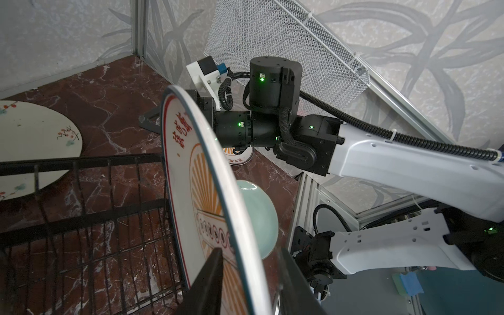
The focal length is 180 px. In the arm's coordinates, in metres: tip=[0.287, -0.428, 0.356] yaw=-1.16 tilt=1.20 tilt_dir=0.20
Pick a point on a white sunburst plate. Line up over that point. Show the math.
White sunburst plate: pixel (228, 223)
Spot straight below the gripper: (166, 293)
Error right in the picture ≈ -0.026 m, after correcting for the viewing angle (in raw pixels, the point is right of the landing spot)
Error up in the picture ≈ 0.003 m
Picture right, in the arm's axes = (cos(yaw), sin(yaw)) = (cos(-1.16), sin(-1.16)) = (0.399, -0.917)
Picture up, in the arm's axes = (-sin(yaw), cos(yaw)) = (0.917, 0.399)
Move = error right × picture right + error up × picture up = -0.026 × (0.399, -0.917) + 0.003 × (0.917, 0.399) = (-0.008, 0.025) m
Goal = tip + move = (0.287, -0.428) + (-0.008, 0.025) = (0.279, -0.403) m
Distance to move = √((-0.008)² + 0.025²) = 0.026 m
Lined up before moving (within 0.02 m)? 0.026 ≥ 0.02, so no
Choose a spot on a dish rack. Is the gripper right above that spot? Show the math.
Dish rack: pixel (95, 259)
Spot straight below the gripper: (166, 293)
Error right in the picture ≈ -0.128 m
Error up in the picture ≈ 0.041 m
Picture right, in the arm's axes = (cos(yaw), sin(yaw)) = (cos(-1.16), sin(-1.16)) = (0.399, -0.917)
Picture up, in the arm's axes = (-sin(yaw), cos(yaw)) = (0.917, 0.399)
Move = error right × picture right + error up × picture up = -0.128 × (0.399, -0.917) + 0.041 × (0.917, 0.399) = (-0.013, 0.134) m
Goal = tip + move = (0.287, -0.428) + (-0.013, 0.134) = (0.274, -0.294) m
Distance to move = √((-0.013)² + 0.134²) = 0.135 m
Lined up (within 0.02 m)? 0.135 ≥ 0.02, so no
